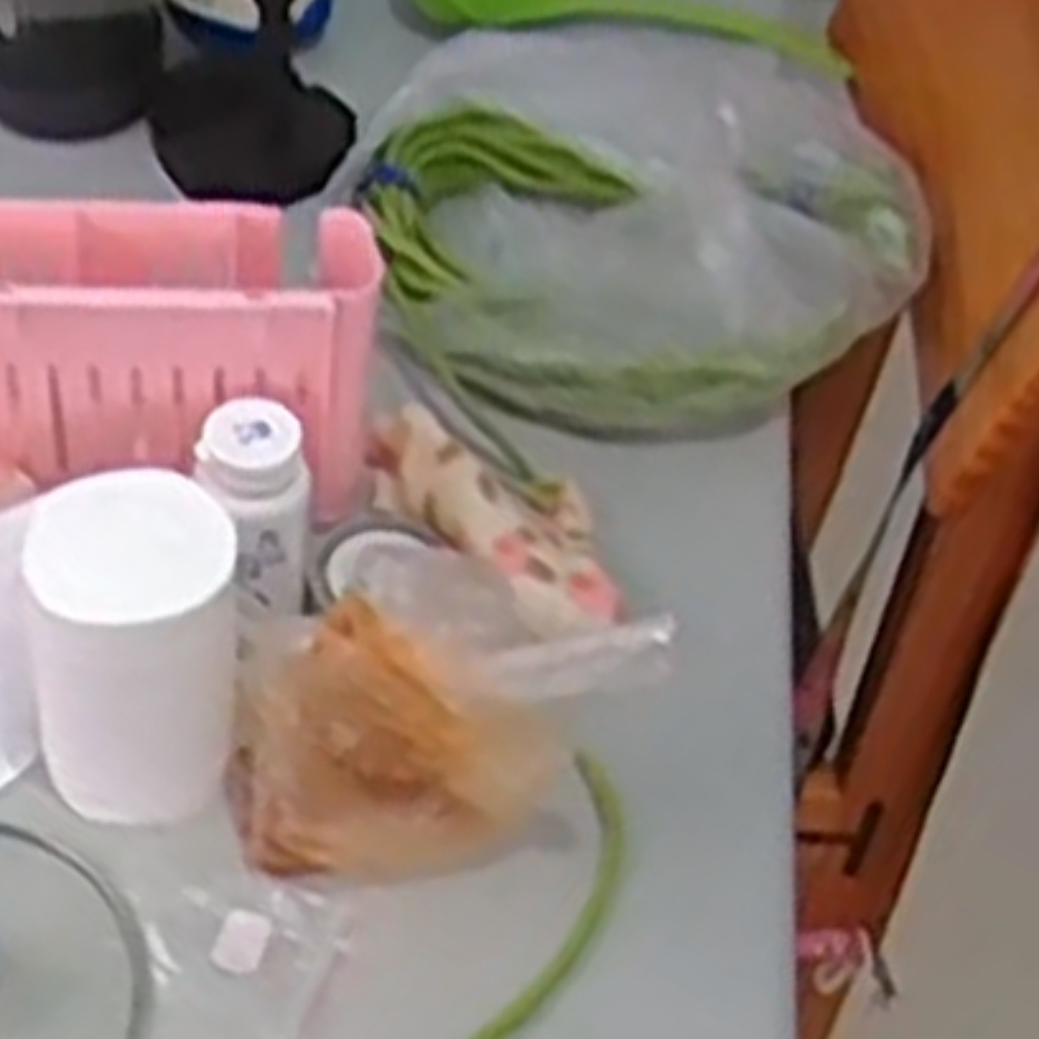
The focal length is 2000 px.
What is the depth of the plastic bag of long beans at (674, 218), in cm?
104.2
